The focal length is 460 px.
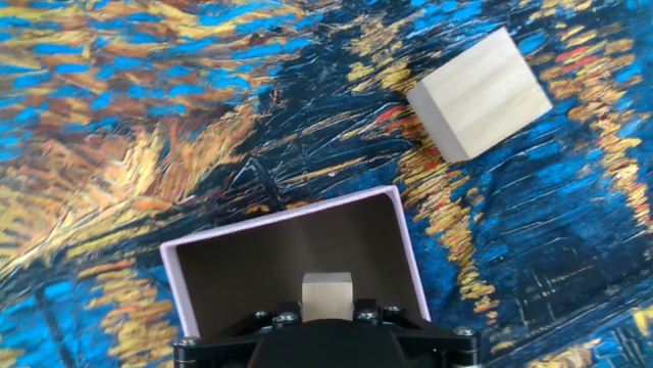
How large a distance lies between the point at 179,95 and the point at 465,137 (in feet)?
0.677

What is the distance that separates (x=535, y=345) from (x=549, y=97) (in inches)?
7.33

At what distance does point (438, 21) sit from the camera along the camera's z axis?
1.119ft

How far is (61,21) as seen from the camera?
340mm

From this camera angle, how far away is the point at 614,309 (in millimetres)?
350

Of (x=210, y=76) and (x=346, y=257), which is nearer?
(x=346, y=257)

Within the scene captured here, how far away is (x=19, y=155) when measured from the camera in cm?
34.2

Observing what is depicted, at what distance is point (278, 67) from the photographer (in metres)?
0.343

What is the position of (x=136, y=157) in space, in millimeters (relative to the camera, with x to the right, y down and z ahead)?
(-144, -24, 344)

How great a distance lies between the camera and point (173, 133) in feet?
1.123

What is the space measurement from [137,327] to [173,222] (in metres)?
0.084

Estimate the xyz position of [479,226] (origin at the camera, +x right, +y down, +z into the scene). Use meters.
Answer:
(0.111, 0.027, 0.345)

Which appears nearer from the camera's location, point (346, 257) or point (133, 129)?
point (346, 257)

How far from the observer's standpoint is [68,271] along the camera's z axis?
0.348 m

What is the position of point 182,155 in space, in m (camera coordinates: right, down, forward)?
(-0.110, -0.026, 0.343)

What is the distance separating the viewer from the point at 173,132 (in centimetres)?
34.2

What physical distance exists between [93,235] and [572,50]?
1.256ft

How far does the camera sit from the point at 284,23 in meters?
0.342

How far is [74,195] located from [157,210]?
6.3 cm

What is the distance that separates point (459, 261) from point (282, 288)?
0.131m
